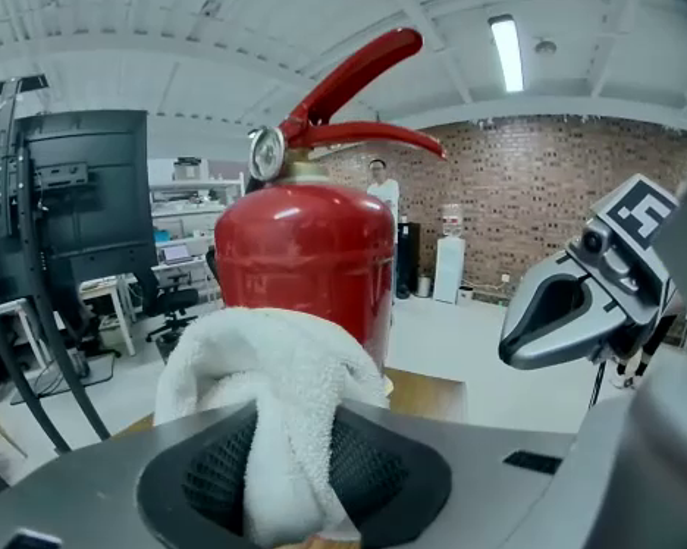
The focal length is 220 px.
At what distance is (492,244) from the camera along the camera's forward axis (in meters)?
2.930

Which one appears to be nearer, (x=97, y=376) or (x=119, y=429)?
(x=97, y=376)

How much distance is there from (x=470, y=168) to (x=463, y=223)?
77.7 cm

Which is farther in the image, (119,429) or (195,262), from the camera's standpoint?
(195,262)

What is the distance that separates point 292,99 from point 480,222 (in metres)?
3.103

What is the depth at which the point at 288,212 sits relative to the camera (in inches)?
4.02

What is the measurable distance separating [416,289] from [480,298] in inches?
37.73

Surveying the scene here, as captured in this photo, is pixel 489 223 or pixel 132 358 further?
pixel 489 223

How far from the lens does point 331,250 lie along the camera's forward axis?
4.17 inches

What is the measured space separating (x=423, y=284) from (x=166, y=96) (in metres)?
4.316

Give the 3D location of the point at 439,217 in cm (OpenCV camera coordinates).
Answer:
(144.6, -83.2, 328.0)

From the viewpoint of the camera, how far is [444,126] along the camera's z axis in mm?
2912

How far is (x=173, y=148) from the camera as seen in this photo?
8.423 ft

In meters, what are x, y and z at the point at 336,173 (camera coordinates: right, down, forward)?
(-0.076, -1.960, 4.173)

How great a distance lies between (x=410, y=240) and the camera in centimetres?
330.9

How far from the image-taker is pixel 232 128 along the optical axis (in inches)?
120.27

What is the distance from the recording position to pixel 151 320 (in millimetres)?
2170

